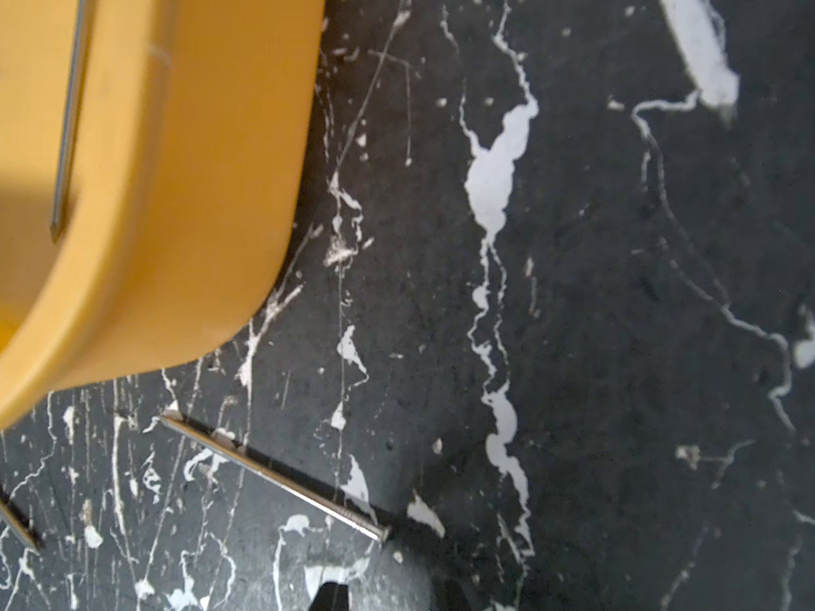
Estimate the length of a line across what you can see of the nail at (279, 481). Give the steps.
Real size: about 7.5 cm
Edges: (154, 417), (387, 536)
Apparent size = sqrt((387 - 154)^2 + (536 - 417)^2) = 262 px
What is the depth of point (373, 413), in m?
0.114
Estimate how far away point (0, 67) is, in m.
0.139
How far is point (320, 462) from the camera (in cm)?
11.9
